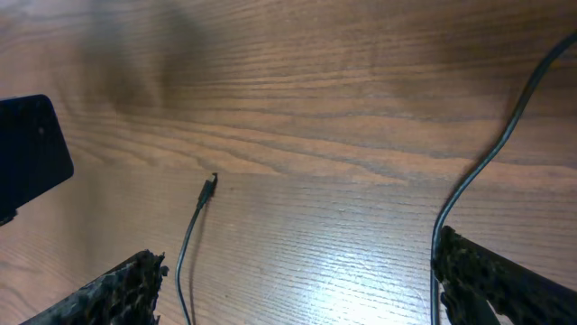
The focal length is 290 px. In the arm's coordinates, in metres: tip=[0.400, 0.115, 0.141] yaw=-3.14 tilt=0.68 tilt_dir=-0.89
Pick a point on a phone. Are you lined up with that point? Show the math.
Phone: at (37, 166)
Spot straight below the gripper: (372, 221)
Offset right in the image: about -0.224 m
Offset up in the image: about 0.040 m
Image right, in the arm's axes = (cos(yaw), sin(yaw)) = (cos(-3.14), sin(-3.14)) = (-1.000, -0.002)
Image up, in the arm's axes = (-sin(yaw), cos(yaw)) = (0.002, -1.000)
Move = offset right * image right + offset up * image up = -0.224 * (-1.000, -0.002) + 0.040 * (0.002, -1.000) = (0.224, -0.040) m
New position = tip + move = (0.400, 0.115) + (0.224, -0.040) = (0.624, 0.075) m
Distance to move = sqrt(0.224^2 + (-0.040)^2) = 0.228 m
Lined up (within 0.02 m)? 0.228 >= 0.02, so no
